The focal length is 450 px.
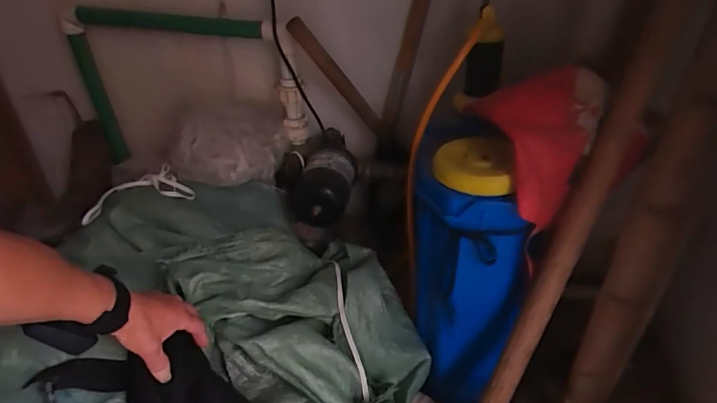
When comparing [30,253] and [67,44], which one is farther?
[67,44]

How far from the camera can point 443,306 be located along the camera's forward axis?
634 millimetres

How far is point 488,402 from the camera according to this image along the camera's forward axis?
1.994 feet

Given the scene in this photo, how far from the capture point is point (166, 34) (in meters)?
0.946

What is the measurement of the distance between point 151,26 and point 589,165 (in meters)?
0.874

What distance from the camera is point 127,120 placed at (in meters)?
1.042

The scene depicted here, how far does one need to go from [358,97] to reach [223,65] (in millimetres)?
297

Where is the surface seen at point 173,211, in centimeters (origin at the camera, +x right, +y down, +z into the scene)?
(-31.5, 1.8, 78.4)

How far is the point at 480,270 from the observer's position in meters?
0.593

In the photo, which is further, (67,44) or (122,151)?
(122,151)

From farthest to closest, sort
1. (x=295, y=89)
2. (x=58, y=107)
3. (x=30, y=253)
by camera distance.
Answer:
(x=58, y=107), (x=295, y=89), (x=30, y=253)

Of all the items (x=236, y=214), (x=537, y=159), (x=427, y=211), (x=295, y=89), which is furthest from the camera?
(x=295, y=89)

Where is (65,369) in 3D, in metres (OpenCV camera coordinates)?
(-0.417, 0.240, 0.662)

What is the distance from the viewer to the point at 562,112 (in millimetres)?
528

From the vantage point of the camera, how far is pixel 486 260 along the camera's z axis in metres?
0.585

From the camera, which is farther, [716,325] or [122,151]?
[122,151]

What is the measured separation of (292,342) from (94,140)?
0.807 m

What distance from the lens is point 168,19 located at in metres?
0.939

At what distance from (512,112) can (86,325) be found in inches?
20.21

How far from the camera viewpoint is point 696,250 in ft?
2.136

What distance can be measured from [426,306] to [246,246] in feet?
0.975

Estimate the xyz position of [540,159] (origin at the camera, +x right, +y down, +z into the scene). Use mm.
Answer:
(211, -49, 520)

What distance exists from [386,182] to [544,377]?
1.645ft
